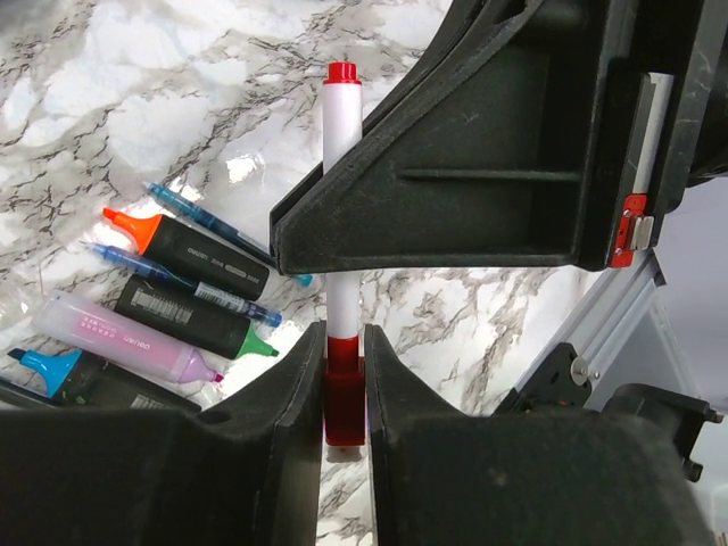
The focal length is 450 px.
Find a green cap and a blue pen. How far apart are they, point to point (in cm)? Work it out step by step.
Green cap: pixel (254, 346), depth ≈ 27.9 cm
Blue pen: pixel (148, 267), depth ≈ 25.2 cm
Gap across the image ≈ 7.2 cm
Depth gap = 27.9 - 25.2 = 2.7 cm
Total distance = √(gap across the image² + depth gap²) = √(7.2² + 2.7²) = 7.7 cm
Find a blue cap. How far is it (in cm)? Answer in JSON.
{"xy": [54, 369], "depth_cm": 22.3}
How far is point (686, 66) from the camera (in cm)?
10.3
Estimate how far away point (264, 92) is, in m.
0.307
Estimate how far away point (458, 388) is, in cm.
38.7
